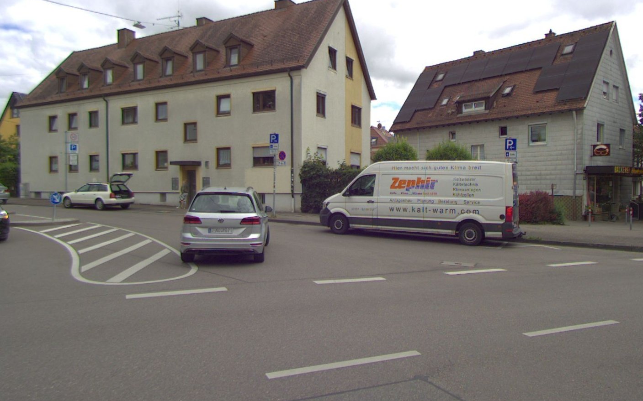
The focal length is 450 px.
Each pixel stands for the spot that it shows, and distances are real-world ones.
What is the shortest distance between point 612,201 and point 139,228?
2908 cm

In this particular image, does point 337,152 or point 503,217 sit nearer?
point 503,217

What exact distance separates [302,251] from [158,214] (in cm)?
1158

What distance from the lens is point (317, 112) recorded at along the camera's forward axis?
23983 mm

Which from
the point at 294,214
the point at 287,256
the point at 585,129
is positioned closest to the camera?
the point at 287,256

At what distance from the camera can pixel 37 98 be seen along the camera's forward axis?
32.5m

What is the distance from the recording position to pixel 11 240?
12.1 meters

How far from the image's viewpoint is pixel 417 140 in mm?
34398

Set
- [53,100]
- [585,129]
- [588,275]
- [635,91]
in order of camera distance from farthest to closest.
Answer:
[53,100], [635,91], [585,129], [588,275]

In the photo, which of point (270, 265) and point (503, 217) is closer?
point (270, 265)

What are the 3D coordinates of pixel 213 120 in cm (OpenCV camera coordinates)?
(-592, -424, 2496)

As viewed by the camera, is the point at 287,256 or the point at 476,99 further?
the point at 476,99

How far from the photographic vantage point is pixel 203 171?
2552cm

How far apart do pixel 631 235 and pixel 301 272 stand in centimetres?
1298

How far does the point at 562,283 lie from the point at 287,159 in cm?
1662

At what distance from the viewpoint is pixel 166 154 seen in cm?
2680

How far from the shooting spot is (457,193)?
1363cm

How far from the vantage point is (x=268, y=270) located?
8422mm

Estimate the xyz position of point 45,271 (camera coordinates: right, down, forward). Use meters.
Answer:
(-4.86, 1.20, 8.16)

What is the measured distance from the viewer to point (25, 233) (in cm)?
1320

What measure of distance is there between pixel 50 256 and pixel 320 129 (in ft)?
53.6

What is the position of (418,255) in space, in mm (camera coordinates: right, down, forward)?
(2340, 1262, 10758)

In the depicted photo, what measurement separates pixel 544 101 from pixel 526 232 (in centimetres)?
1540
